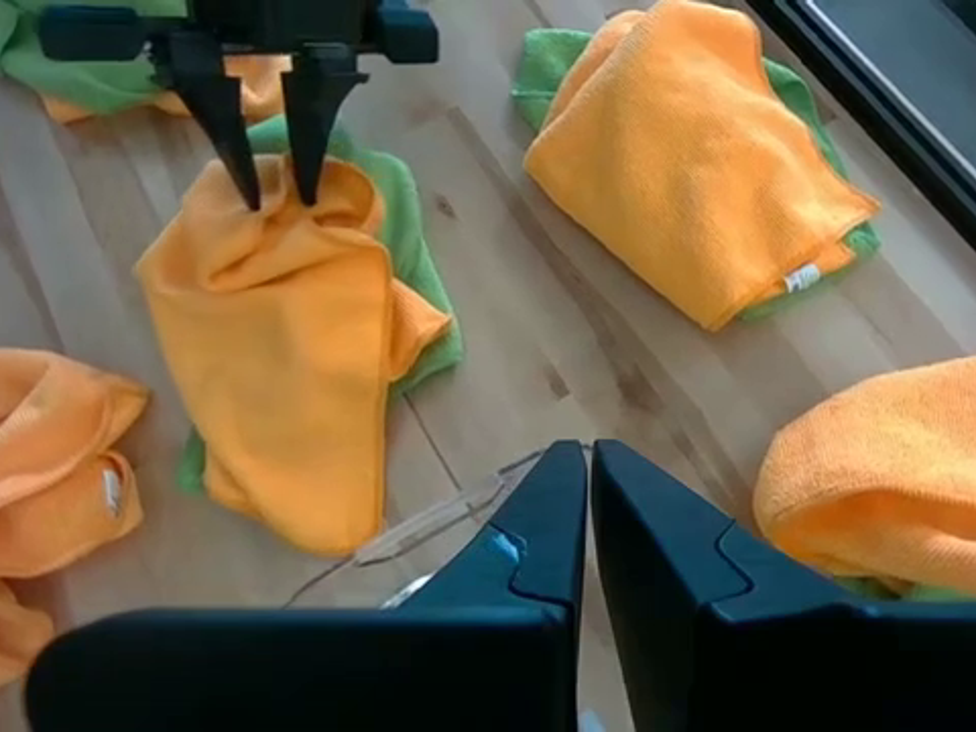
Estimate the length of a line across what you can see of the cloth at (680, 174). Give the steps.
Real size: about 14.4 cm
Edges: (595, 233), (781, 106)
Size in pixels = sqrt((781 - 595)^2 + (233 - 106)^2) = 225 px
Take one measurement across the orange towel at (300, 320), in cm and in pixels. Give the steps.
Real size: about 19.2 cm
Edges: (262, 204), (371, 535)
Size in pixels = sqrt((371 - 262)^2 + (535 - 204)^2) = 348 px
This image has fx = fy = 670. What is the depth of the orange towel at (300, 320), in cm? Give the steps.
Distance from the camera = focal length * real size / size in pixels = 670 * 19.2 / 348 = 37.0 cm
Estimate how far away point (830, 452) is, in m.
0.326
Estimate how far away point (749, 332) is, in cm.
41.3
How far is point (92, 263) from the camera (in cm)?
44.3
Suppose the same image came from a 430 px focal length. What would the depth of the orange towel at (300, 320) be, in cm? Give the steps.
Distance from the camera = focal length * real size / size in pixels = 430 * 19.2 / 348 = 23.7 cm
